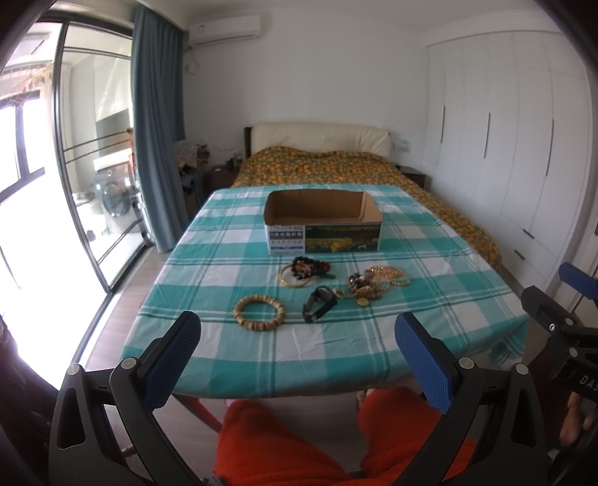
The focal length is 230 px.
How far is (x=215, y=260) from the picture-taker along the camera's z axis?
537 millimetres

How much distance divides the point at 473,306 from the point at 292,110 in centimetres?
267.3

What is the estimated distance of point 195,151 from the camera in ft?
7.288

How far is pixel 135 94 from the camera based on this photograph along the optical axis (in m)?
1.183

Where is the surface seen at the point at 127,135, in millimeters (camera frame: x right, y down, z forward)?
(-1538, -1020, 1480)

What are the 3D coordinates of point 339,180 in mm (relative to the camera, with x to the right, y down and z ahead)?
(387, -623, 2047)

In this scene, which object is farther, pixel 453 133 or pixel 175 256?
pixel 453 133

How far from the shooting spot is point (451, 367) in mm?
63

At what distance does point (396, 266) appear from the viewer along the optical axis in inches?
20.14

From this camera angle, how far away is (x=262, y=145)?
2.412m

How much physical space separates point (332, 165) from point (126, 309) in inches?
90.72

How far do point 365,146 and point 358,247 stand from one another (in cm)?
236.5

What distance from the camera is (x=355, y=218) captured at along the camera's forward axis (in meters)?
0.721

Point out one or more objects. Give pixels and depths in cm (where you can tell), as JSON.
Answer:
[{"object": "blue curtain", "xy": [157, 131], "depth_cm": 152.3}, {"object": "open cardboard box", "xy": [322, 221]}, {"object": "orange-flowered cover", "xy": [336, 165], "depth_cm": 229.5}, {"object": "wooden bead bracelet", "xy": [259, 307]}, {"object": "teal checked tablecloth", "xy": [232, 262], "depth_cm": 53.1}, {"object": "gold bangle", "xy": [288, 284]}]

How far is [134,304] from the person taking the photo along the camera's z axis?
52.88 inches

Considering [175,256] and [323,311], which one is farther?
[175,256]

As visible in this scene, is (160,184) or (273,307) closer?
(273,307)

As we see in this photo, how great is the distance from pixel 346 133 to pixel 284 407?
8.604ft
